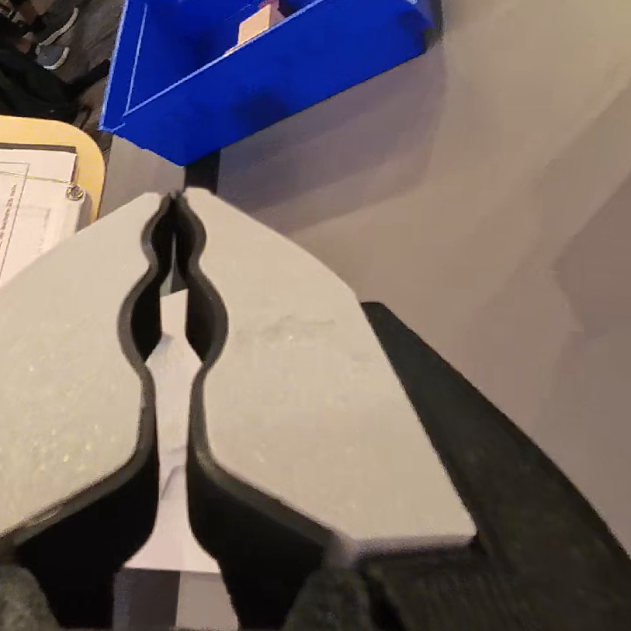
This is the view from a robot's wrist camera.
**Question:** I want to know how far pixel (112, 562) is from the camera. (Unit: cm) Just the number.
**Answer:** 7.4

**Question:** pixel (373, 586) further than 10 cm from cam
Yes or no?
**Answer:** No

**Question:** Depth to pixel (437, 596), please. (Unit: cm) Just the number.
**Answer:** 6.6

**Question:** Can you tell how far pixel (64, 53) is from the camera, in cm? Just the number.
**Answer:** 264.3

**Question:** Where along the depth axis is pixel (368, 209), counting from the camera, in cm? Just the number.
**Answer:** 47.8

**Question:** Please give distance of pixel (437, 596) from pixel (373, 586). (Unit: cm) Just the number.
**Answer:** 0.6

